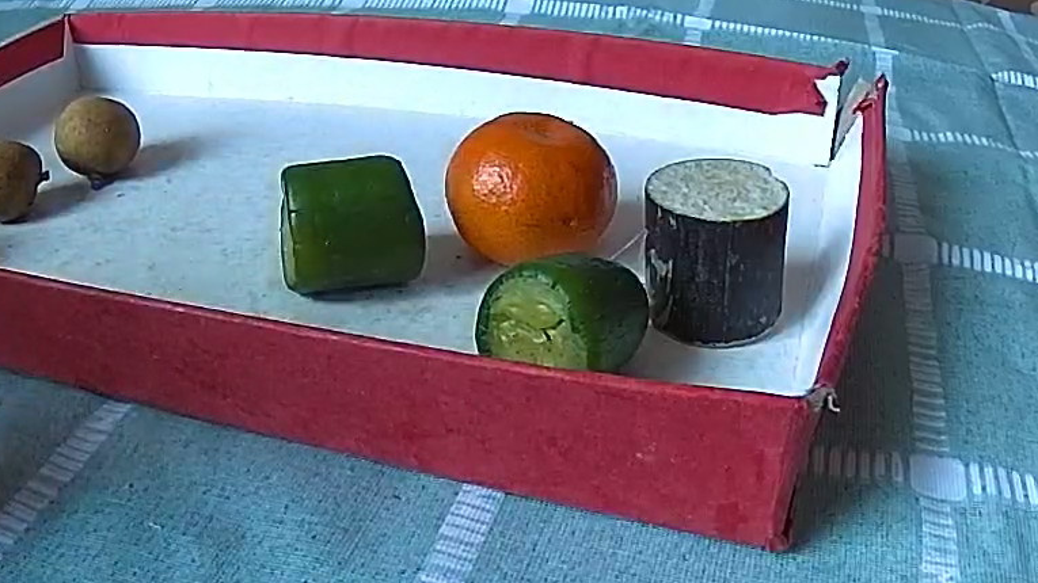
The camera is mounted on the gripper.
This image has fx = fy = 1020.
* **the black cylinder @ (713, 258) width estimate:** 33 mm
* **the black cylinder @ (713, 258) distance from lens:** 222 mm
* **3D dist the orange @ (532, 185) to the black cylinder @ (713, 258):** 50 mm
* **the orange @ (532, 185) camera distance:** 245 mm
